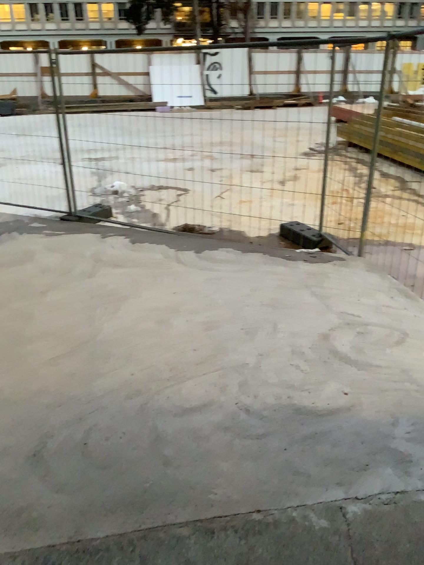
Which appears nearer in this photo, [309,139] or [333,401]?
[333,401]

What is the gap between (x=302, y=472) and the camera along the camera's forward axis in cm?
175

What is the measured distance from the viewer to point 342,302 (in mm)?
3162

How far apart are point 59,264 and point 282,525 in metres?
3.16

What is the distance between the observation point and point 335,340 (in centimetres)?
269

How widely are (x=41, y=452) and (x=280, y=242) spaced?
9.89 ft

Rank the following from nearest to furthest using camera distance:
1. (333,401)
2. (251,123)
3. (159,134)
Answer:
(333,401)
(251,123)
(159,134)

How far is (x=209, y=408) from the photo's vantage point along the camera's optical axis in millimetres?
2141

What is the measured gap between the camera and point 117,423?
6.74 ft

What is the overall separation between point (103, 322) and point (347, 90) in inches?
100

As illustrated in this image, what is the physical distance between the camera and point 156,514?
1591 mm

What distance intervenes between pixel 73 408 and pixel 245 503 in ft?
3.13

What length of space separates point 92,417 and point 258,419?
2.43ft

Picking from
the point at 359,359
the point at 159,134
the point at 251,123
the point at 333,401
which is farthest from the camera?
the point at 159,134

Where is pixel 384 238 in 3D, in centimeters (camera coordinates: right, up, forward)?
(136, 30, 368)

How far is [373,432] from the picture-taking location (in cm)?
194

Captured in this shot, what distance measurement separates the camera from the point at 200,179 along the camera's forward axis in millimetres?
4598

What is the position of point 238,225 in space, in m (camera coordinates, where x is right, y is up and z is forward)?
(0.27, 0.51, 4.62)

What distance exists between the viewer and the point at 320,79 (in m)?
3.75

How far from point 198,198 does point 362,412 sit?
307 cm

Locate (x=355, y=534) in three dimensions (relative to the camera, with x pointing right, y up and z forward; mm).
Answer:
(461, -824, 1496)

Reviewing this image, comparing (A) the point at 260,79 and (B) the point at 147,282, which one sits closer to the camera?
(B) the point at 147,282

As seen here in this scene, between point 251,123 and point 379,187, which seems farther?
point 251,123
